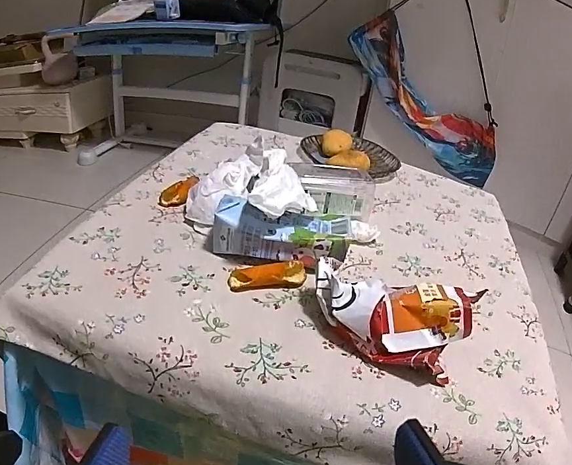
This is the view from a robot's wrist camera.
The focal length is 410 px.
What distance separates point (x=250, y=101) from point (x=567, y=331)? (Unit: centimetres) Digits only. 137.7
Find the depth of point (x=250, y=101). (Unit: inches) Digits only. 59.8
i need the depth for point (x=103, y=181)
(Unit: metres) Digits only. 1.399
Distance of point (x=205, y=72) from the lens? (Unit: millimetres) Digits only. 1624
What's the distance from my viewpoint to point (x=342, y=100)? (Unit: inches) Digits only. 54.4
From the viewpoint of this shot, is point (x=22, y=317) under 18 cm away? no
